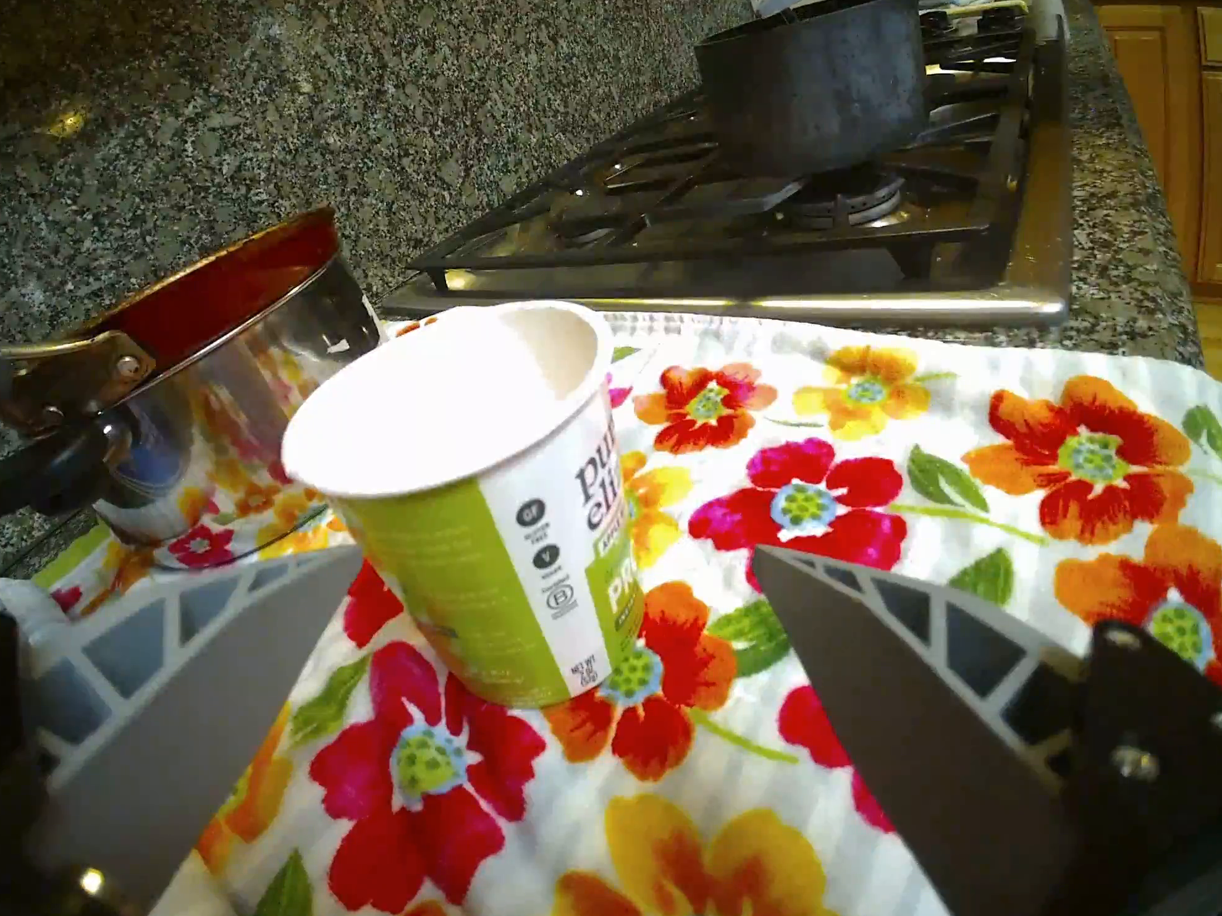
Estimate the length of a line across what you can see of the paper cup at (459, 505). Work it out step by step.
Real size ≈ 11.2 cm
Edge pixels: (438, 320), (481, 696)
Size in pixels = √((481 − 438)² + (696 − 320)²) = 378 px
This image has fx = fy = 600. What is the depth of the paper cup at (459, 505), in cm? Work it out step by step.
Depth = focal length × real size ÷ size in pixels = 600 × 11.2 ÷ 378 = 17.8 cm
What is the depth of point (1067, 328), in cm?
21.9
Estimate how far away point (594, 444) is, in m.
0.135
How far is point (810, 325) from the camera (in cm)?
27.2
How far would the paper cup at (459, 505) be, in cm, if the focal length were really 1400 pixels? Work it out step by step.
Depth = focal length × real size ÷ size in pixels = 1400 × 11.2 ÷ 378 = 41.5 cm
